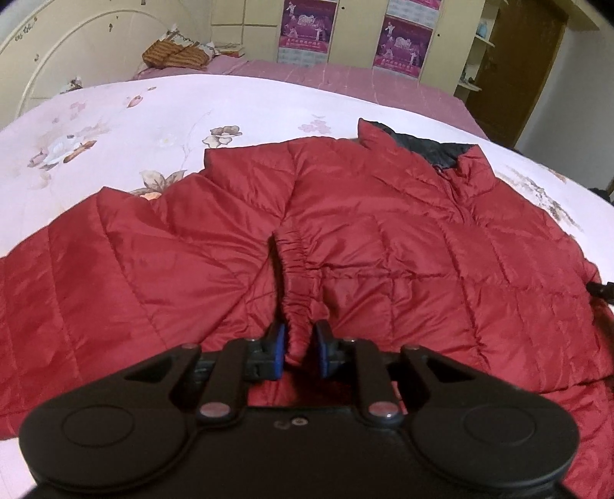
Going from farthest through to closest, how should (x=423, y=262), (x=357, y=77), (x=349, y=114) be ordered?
(x=357, y=77), (x=349, y=114), (x=423, y=262)

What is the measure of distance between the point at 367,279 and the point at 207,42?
7.820 feet

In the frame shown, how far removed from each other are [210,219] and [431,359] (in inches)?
6.19

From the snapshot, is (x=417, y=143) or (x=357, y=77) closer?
(x=417, y=143)

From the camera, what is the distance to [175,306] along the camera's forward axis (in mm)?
142

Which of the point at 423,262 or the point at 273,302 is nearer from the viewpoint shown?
the point at 273,302

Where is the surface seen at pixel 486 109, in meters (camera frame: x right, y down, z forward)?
(1.908, -1.555, 2.178)

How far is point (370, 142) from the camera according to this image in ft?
0.90

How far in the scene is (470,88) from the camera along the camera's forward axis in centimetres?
188.7

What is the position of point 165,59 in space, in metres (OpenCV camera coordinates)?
(-0.730, -1.076, 1.113)

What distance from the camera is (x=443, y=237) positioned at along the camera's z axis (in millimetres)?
213

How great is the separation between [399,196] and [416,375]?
0.18 metres

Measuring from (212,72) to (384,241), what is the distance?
1.53 m

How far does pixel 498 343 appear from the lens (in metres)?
0.16

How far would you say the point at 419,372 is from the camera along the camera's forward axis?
0.255 ft

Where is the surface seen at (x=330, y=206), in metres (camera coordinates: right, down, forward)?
(0.021, -0.039, 0.206)

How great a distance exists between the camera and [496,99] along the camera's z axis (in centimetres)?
206.0

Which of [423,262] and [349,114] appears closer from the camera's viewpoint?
[423,262]

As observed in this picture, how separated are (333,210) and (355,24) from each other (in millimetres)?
2220

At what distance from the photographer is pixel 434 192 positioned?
24.3cm

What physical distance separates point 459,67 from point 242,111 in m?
2.33

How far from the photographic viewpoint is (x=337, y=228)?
0.19 metres

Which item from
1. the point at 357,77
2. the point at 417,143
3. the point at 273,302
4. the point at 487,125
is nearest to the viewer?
the point at 273,302
